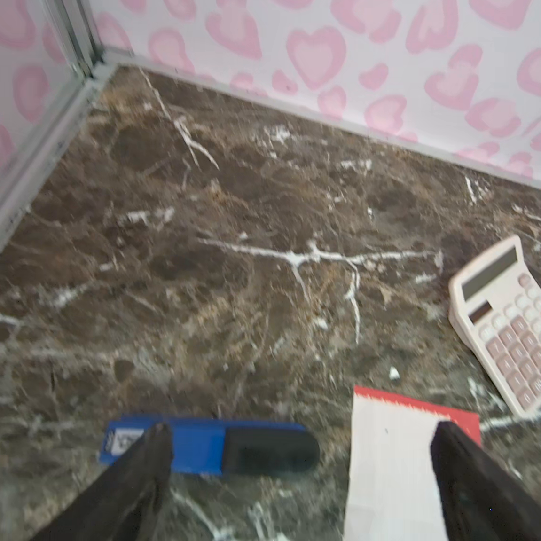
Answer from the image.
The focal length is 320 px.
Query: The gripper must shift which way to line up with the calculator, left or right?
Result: Right.
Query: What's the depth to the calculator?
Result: The depth is 0.328 metres.
